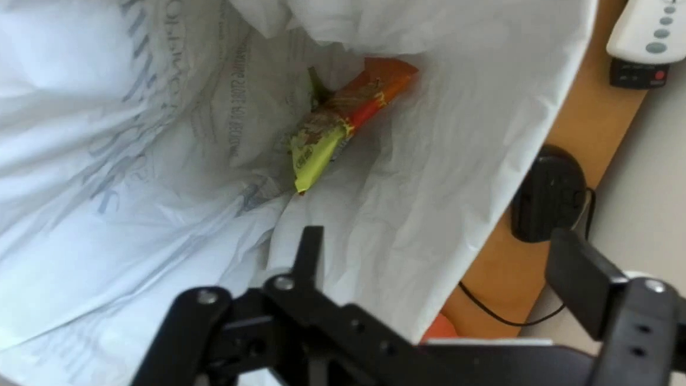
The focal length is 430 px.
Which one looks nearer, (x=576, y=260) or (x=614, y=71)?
(x=576, y=260)

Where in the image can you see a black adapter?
(549, 193)

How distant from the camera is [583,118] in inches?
17.39

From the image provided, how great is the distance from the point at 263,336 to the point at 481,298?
0.446 metres

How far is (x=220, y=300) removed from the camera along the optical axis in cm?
10.9

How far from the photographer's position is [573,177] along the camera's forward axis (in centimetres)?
42.1

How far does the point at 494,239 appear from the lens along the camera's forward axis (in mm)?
482

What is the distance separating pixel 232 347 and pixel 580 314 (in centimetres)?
10.7

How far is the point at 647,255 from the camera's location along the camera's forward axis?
416 millimetres

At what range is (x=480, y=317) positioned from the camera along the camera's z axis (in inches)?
20.33

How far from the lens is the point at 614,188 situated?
45.7 centimetres

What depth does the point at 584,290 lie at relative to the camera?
0.439 feet

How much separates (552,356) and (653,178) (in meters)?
0.422

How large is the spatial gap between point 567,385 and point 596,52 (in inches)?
17.09

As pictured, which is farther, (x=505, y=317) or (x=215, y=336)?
(x=505, y=317)

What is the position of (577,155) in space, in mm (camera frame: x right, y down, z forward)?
(248, -40, 454)

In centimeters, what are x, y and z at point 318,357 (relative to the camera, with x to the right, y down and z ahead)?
(-0.5, 3.6, 9.3)

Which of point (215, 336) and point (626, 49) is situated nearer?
point (215, 336)
